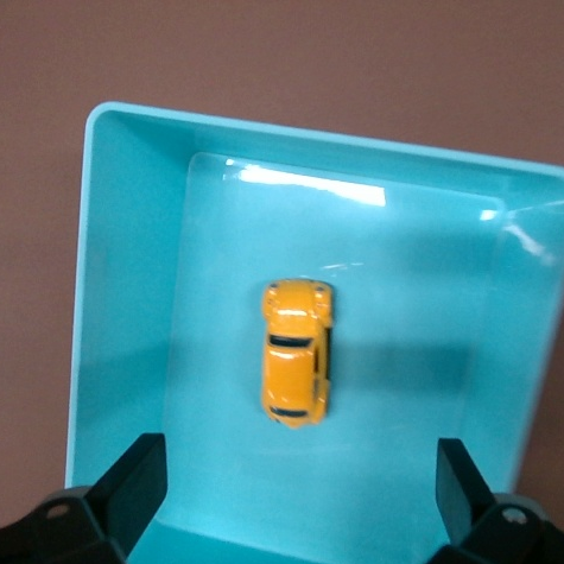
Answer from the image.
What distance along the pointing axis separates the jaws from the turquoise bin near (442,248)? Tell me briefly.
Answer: About 6.2 in along the axis.
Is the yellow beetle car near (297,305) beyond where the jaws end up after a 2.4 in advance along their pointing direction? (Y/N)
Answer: Y
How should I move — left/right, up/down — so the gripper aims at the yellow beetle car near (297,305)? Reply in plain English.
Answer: 0.5 in to the left and 1.5 in up in the gripper frame.
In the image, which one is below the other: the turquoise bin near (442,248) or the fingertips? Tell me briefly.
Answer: In the image, the fingertips are below the turquoise bin near (442,248).
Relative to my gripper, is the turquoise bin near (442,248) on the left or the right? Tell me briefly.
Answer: Hmm, right.
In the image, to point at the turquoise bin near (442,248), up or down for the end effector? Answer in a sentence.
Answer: Camera frame says up.
